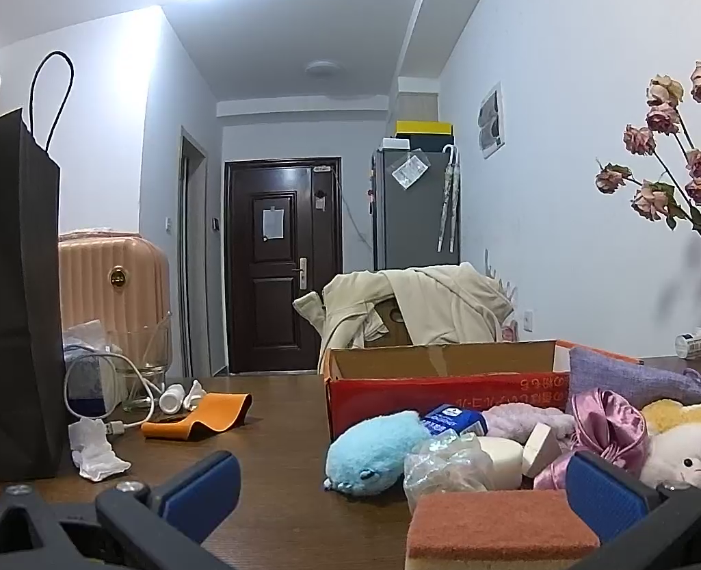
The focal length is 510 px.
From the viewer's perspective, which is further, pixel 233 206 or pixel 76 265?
pixel 233 206

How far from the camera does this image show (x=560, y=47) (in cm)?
164.3

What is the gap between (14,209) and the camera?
36.8 cm

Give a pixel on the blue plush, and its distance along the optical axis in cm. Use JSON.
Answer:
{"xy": [377, 452], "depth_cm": 35.0}

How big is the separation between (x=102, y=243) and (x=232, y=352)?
445.4 centimetres

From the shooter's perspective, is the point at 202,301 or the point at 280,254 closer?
the point at 202,301

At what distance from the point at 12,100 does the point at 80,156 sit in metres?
0.798

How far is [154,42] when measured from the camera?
2831 millimetres

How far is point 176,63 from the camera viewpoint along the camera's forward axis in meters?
3.337

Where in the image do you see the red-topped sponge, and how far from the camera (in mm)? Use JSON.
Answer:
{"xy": [500, 541], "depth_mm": 218}

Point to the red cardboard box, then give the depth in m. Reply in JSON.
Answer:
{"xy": [442, 384], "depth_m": 0.453}

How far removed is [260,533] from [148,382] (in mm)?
422

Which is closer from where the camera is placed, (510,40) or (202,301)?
(510,40)

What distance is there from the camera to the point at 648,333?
3.946 feet

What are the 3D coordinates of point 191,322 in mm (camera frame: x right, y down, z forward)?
(-1321, 291, 4078)

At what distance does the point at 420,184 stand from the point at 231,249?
2387 mm

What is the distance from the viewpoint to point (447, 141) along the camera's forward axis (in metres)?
3.409

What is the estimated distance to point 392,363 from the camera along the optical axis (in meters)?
0.679

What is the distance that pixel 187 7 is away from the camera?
2919 millimetres

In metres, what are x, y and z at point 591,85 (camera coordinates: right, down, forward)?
(0.769, -0.675, 1.458)
